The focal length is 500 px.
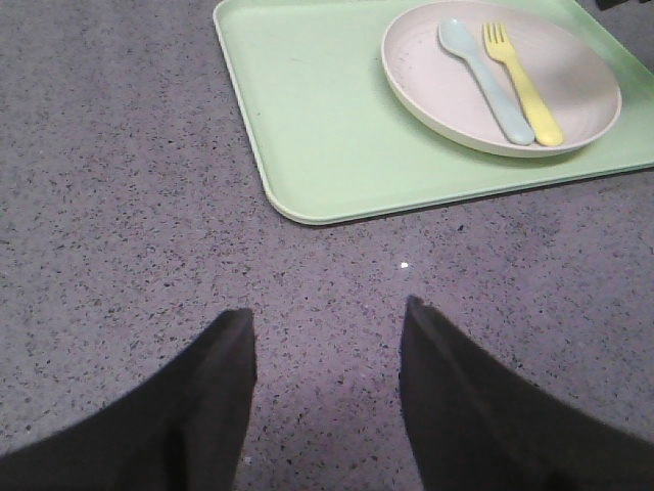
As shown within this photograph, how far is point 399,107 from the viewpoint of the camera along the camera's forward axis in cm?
41.0

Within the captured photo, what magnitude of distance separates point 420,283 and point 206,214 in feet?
0.472

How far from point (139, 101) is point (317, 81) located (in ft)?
0.465

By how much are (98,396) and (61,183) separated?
0.148 metres

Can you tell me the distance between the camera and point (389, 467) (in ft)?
0.808

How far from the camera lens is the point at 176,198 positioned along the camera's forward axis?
331 millimetres

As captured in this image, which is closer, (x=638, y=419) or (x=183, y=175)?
(x=638, y=419)

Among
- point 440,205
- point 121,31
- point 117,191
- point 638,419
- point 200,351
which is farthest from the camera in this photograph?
point 121,31

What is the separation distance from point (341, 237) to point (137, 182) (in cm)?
14.1

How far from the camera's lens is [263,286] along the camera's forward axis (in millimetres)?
298

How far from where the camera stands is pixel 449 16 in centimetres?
47.2

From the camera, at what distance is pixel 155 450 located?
0.065m

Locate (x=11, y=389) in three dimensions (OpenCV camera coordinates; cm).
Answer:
(-15.6, 8.2, 24.9)

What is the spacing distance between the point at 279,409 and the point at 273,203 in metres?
0.126

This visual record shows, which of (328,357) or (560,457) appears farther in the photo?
(328,357)

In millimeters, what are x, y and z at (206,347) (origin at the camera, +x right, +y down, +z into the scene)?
(-23, 24, 96)

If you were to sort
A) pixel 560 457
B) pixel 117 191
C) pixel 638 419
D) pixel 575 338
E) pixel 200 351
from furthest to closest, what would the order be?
1. pixel 117 191
2. pixel 575 338
3. pixel 638 419
4. pixel 200 351
5. pixel 560 457

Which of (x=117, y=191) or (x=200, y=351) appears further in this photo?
(x=117, y=191)

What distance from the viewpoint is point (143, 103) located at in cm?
38.3

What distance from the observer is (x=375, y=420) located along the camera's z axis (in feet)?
0.850

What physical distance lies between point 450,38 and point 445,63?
2.9 centimetres

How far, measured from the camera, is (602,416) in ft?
0.895

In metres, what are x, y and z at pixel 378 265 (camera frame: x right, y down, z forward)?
(0.032, 0.027, 0.317)
